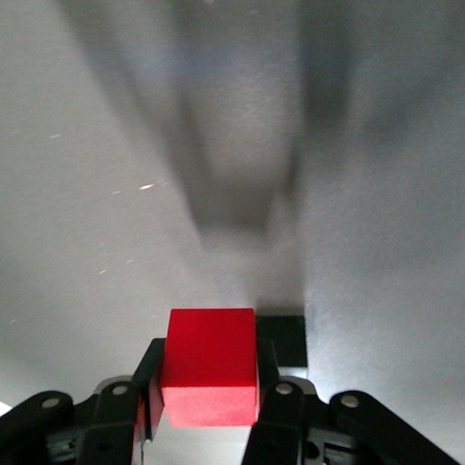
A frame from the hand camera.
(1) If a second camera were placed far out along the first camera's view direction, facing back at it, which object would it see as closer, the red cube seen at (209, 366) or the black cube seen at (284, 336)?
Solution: the black cube
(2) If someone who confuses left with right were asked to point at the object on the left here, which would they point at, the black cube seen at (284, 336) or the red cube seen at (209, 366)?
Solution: the black cube
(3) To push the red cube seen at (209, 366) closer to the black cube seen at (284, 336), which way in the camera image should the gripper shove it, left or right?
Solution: right
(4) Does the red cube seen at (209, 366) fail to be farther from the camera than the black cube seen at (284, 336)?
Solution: yes
